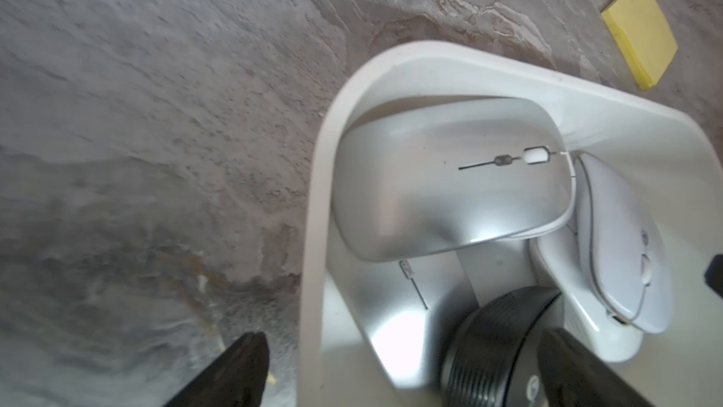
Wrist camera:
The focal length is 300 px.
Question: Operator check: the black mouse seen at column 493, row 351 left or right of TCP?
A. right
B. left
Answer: A

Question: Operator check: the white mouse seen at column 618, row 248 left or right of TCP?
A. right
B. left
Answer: A

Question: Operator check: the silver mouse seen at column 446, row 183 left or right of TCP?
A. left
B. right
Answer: B

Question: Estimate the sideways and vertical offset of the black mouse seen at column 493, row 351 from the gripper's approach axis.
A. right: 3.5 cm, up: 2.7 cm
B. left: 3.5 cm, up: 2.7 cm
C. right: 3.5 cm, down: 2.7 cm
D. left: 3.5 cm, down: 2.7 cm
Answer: C

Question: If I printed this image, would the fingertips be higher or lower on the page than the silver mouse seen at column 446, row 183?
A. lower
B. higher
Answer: A

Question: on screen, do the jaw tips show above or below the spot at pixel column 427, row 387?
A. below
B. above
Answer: B

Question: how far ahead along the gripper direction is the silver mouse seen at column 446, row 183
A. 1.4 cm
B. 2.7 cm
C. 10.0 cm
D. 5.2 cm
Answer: D

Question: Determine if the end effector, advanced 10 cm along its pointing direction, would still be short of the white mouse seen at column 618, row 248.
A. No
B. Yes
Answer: A

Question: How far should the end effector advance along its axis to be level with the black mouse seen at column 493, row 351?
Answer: 1.4 cm.

